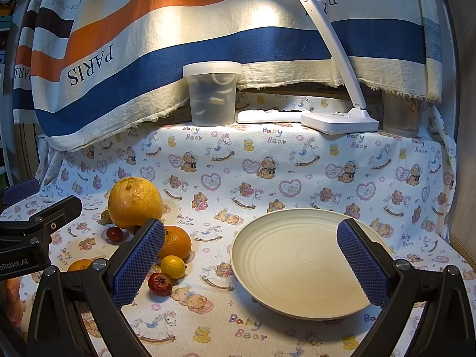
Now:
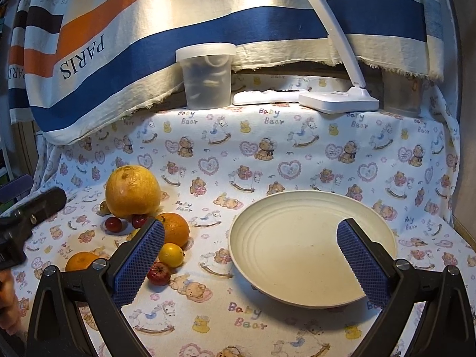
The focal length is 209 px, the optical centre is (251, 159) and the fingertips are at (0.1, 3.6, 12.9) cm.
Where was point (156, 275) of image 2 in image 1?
[158, 285]
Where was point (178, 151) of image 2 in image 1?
[181, 166]
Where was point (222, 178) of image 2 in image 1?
[224, 194]
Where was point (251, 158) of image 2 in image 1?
[253, 176]
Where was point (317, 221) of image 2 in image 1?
[316, 238]
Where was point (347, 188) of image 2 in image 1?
[345, 206]
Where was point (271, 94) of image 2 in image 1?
[274, 114]
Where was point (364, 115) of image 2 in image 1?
[364, 136]
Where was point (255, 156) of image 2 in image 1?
[257, 174]
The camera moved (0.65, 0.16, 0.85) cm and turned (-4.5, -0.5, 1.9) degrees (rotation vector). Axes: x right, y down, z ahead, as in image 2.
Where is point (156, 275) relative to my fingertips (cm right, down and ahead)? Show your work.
Match in image 1: (158, 285)
Lens distortion: large, but it mostly cancels out here
With the camera's turn undone = (158, 285) rotated by (4.5, 0.5, -1.9) degrees = (168, 266)
Shift in x = 168 - 156 = 12 px
Pixels from centre = 168 - 251 = -83 px
Depth = (focal length × move right - pixels from centre × move ahead) / shift = (209 × 0.65 - (-83) × 0.85) / 12 = (135.85 - (-70.55)) / 12 = 206.4 / 12 = 17.2 cm
Right of the camera ≈ -9.6 cm
Down from the camera ≈ 11.7 cm
Offset = (right, down, depth) - fingertips = (-9.6, 11.7, 17.2) - (0.1, 3.6, 12.9) = (-9.7, 8.1, 4.3) cm
Between the fingers? no
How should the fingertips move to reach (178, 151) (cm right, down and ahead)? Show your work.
Match in image 1: (181, 166)
Lens distortion: small
With the camera's turn undone = (181, 166) rotated by (4.5, 0.5, -1.9) degrees = (183, 152)
Shift in x = 183 - 178 = 5 px, too small to triangulate
Depth by eye ≈ 33.8 cm
Right of the camera ≈ -12.4 cm
Down from the camera ≈ -1.4 cm
Offset = (right, down, depth) - fingertips = (-12.4, -1.4, 33.8) - (0.1, 3.6, 12.9) = (-12.5, -5.0, 20.9) cm
Between the fingers? no
